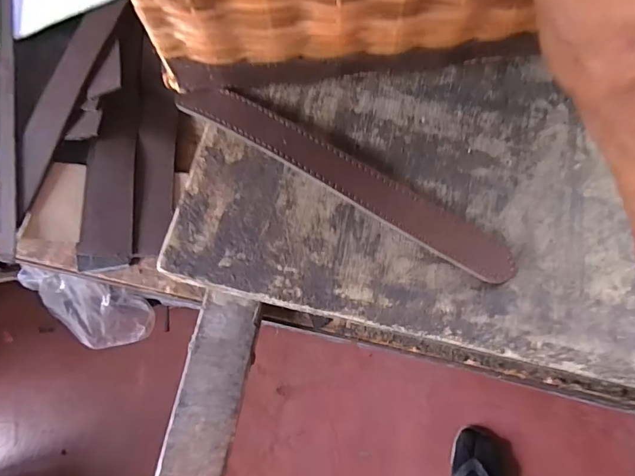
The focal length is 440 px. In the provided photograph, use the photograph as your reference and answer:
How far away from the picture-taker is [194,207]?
26.8cm

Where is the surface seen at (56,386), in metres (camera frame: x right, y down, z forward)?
(-0.589, 0.331, 1.084)

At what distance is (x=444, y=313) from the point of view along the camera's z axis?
24.8cm

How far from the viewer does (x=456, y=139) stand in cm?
27.1

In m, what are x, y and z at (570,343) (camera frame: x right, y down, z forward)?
(0.140, 0.058, 0.243)

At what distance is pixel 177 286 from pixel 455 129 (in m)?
0.206

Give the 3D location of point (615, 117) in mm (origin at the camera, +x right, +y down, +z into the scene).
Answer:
(103, -42, 145)

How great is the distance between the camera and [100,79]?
1.013 ft

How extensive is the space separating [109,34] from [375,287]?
0.260 metres

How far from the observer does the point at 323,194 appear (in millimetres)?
267

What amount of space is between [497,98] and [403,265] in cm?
12.8

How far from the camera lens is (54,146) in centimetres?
30.5

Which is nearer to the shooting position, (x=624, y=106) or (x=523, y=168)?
(x=624, y=106)

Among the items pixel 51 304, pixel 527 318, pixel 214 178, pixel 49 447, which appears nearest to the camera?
pixel 527 318

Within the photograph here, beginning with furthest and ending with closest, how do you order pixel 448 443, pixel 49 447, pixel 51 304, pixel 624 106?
pixel 49 447 → pixel 448 443 → pixel 51 304 → pixel 624 106

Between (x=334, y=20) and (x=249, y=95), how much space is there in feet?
0.266

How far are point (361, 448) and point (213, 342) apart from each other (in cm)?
82.1

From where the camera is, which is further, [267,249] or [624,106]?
[267,249]

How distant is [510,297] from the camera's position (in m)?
0.249

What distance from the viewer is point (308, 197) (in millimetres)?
267

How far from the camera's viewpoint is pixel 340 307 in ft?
0.826

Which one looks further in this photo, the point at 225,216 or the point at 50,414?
the point at 50,414

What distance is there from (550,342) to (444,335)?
5.8 centimetres
